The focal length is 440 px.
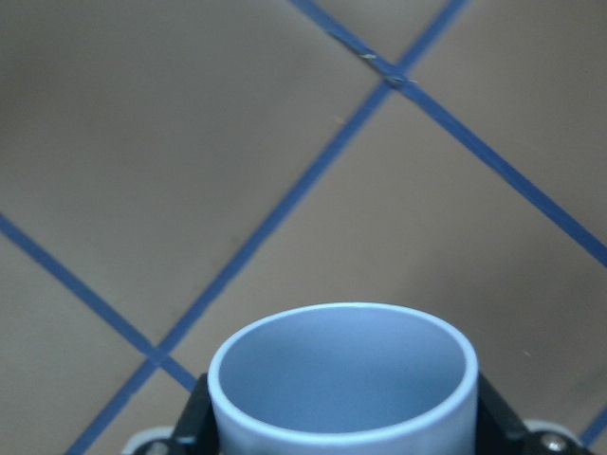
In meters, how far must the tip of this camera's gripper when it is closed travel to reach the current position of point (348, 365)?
0.022

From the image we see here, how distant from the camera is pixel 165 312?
28.7 cm

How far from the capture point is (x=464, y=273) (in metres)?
0.282

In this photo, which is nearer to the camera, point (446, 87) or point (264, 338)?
point (264, 338)

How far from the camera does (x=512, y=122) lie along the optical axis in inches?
11.01

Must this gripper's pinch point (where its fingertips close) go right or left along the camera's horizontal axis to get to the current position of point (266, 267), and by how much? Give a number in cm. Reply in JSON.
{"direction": "left", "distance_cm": 3.7}

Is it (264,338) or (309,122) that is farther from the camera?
(309,122)

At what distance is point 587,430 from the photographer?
283 millimetres

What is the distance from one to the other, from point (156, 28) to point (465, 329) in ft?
0.911

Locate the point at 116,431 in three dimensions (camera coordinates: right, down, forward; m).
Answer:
(-0.124, 0.134, 0.289)

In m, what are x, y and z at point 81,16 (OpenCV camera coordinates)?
(-0.146, -0.139, 0.286)

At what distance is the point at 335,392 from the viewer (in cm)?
18.2

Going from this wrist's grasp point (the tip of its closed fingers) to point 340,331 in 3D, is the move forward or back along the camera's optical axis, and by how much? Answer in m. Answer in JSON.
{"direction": "forward", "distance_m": 0.021}

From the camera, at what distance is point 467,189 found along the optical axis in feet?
0.923

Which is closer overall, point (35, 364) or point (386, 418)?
point (386, 418)

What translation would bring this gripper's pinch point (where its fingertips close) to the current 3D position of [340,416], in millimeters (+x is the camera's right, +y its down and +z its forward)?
(3, 20, 22)

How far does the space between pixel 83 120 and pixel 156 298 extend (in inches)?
4.93

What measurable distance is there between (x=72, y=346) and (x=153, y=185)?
0.390 ft

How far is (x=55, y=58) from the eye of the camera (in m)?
0.286

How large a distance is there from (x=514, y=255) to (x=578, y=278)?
0.142ft

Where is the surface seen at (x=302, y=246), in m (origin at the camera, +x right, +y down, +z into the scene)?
(-0.002, 0.012, 0.284)

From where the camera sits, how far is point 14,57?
28.7 centimetres

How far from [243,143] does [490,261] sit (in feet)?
0.578

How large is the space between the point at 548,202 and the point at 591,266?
1.96 inches

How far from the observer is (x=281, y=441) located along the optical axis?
122 mm
